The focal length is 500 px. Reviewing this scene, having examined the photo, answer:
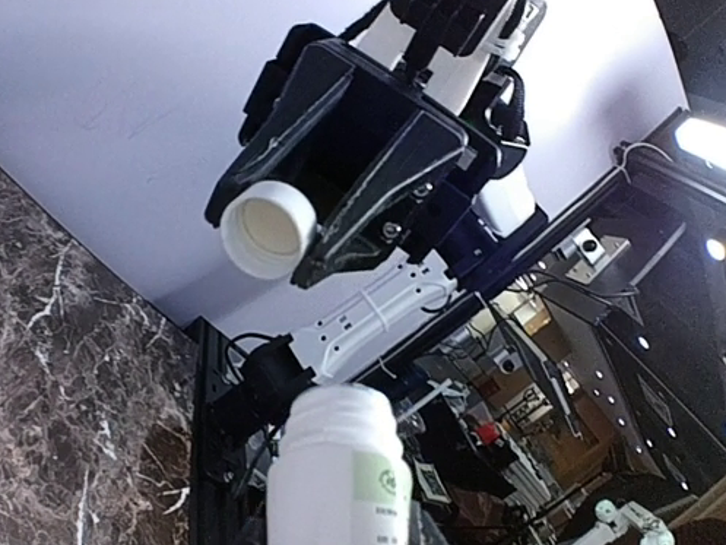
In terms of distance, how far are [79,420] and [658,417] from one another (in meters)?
5.907

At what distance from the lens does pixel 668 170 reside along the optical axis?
685mm

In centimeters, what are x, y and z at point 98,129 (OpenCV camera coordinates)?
(-35.4, -19.4, 59.2)

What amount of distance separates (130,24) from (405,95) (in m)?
0.543

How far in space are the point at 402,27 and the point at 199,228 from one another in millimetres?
572

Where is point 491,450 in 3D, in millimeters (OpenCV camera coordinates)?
(1030, 1401, 3720)

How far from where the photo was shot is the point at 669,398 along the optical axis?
15.666 feet

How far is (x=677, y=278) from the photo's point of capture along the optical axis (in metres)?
3.959

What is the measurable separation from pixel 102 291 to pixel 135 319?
2.20 inches

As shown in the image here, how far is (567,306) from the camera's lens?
0.779 metres

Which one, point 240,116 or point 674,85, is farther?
point 674,85

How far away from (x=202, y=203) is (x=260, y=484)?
389mm

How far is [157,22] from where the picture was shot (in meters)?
0.550

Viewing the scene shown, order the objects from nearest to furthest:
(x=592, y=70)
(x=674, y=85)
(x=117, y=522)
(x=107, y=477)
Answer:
1. (x=117, y=522)
2. (x=107, y=477)
3. (x=592, y=70)
4. (x=674, y=85)

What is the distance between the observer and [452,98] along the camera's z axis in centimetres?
19.3

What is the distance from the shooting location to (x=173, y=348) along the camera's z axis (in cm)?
62.7

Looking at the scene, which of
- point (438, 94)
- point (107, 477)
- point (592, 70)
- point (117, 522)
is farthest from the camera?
point (592, 70)

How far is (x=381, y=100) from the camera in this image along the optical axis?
0.587ft

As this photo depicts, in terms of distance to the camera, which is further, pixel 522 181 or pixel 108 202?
pixel 108 202

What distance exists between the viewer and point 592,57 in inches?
27.55

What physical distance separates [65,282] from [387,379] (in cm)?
56.9

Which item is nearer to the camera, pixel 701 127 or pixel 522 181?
pixel 522 181

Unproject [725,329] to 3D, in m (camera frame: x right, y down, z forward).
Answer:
(3.216, 0.501, 3.634)
